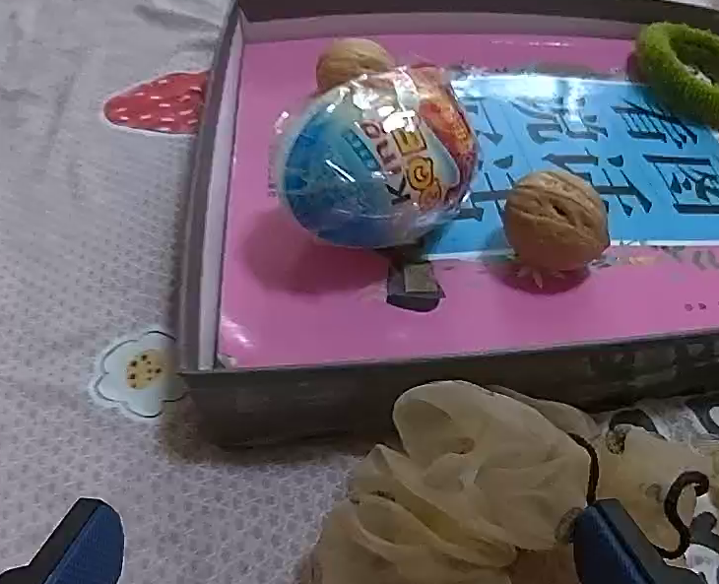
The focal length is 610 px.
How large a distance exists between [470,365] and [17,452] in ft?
0.420

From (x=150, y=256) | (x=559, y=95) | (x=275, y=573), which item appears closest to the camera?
(x=275, y=573)

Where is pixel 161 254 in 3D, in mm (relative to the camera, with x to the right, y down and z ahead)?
(-70, -14, 207)

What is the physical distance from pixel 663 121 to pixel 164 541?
0.272 meters

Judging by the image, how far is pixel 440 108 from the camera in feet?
0.590

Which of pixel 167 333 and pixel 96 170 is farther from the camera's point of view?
pixel 96 170

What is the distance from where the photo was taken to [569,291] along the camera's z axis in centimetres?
19.2

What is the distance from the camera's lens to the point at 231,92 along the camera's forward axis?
10.04 inches

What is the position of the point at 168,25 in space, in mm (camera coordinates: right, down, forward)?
(-110, -158, 320)

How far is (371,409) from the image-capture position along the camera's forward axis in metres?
0.152

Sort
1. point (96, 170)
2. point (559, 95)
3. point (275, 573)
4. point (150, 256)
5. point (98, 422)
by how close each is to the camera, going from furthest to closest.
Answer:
point (559, 95)
point (96, 170)
point (150, 256)
point (98, 422)
point (275, 573)

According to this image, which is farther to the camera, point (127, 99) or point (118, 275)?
point (127, 99)

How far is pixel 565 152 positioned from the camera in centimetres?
23.9

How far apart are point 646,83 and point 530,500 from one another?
255mm

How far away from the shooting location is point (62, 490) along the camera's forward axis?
14.4 centimetres

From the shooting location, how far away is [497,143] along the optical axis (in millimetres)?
243

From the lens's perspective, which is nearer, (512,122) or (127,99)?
(512,122)

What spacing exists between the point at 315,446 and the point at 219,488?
0.028 metres

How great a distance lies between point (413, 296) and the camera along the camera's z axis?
0.627 feet

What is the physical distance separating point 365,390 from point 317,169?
6.6 cm

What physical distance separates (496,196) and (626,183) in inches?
2.26

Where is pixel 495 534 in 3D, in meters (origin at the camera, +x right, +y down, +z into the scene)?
(0.026, 0.046, 0.108)

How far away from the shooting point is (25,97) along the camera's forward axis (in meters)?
0.280
